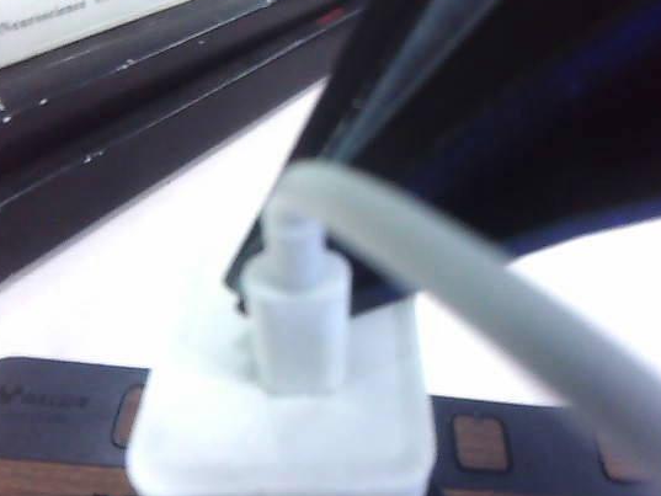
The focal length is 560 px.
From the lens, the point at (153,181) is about 23 centimetres away.
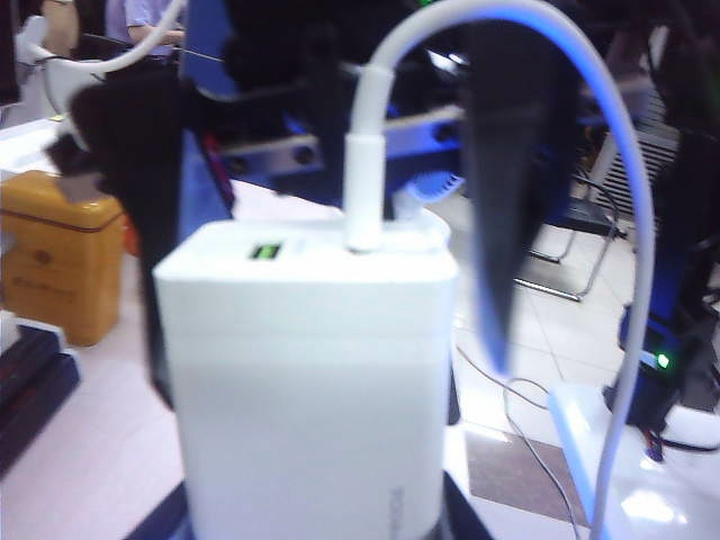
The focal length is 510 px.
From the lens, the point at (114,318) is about 49 centimetres away.
